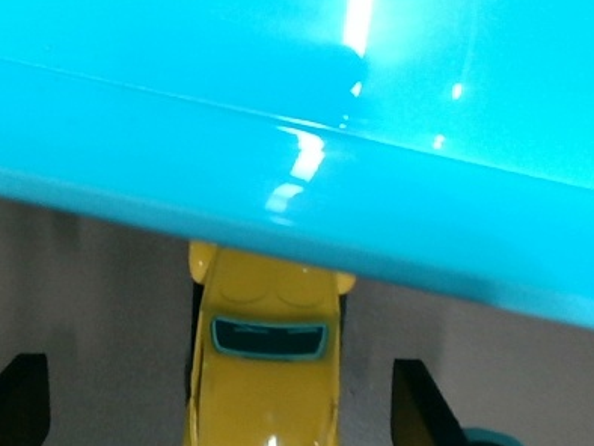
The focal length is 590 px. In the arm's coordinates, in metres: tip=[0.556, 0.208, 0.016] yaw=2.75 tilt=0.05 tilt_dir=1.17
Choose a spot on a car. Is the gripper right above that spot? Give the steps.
Car: pixel (269, 314)
Spot straight below the gripper: (221, 391)
Gap right in the image ≈ 0.013 m
Gap up in the image ≈ 0.025 m
Image right, in the arm's axes = (cos(yaw), sin(yaw)) = (cos(2.75), sin(2.75)) = (-0.924, 0.382)
Image up, in the arm's axes = (-sin(yaw), cos(yaw)) = (-0.382, -0.924)
Move = gap right * image right + gap up * image up = 0.013 * (-0.924, 0.382) + 0.025 * (-0.382, -0.924) = (-0.022, -0.018) m
New position = tip + move = (0.556, 0.208) + (-0.022, -0.018) = (0.534, 0.190) m
Distance to move = sqrt((-0.022)^2 + (-0.018)^2) = 0.028 m
Lined up (within 0.02 m)? 0.028 >= 0.02, so no
